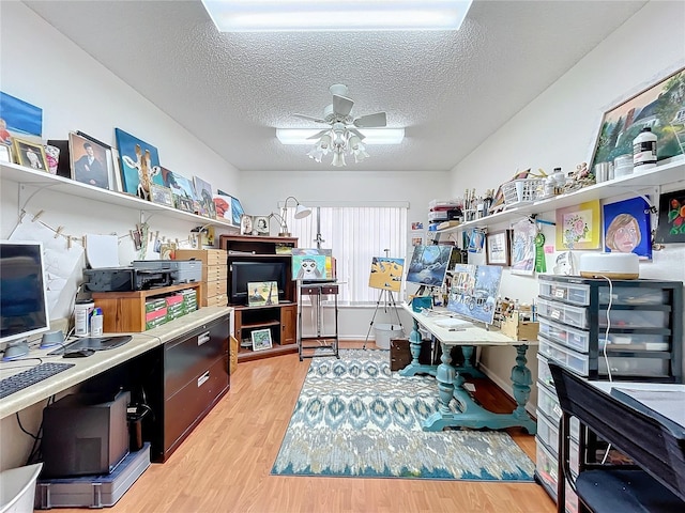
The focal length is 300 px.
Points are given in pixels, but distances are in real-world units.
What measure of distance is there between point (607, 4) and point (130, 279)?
3144 millimetres

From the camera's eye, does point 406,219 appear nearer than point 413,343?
No

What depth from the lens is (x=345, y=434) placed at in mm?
2264

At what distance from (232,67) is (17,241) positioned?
5.29ft

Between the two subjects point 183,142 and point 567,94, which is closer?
point 567,94

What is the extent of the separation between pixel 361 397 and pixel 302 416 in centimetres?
61

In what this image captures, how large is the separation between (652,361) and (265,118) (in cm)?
315

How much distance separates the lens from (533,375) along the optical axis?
8.42 feet

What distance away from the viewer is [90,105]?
2045 millimetres

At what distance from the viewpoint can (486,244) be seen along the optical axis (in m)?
3.35

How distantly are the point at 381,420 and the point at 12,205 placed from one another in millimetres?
2740

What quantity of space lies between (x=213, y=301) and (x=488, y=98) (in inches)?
125

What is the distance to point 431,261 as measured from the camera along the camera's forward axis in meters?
3.62

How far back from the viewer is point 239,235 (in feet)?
13.1

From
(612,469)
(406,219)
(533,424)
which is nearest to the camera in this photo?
(612,469)

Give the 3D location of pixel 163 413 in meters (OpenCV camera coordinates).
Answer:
(-1.14, 1.00, 1.93)

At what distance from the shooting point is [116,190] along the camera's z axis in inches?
84.2

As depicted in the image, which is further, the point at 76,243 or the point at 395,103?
the point at 395,103

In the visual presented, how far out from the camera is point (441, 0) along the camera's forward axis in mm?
1501

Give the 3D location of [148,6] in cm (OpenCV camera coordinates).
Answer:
(-102, -131, 159)

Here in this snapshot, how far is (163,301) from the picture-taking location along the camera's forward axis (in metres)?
2.26

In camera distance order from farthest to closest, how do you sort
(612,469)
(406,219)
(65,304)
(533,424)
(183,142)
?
(406,219) → (183,142) → (533,424) → (65,304) → (612,469)

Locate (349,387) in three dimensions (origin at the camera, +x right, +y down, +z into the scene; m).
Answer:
(0.07, 1.32, 3.06)
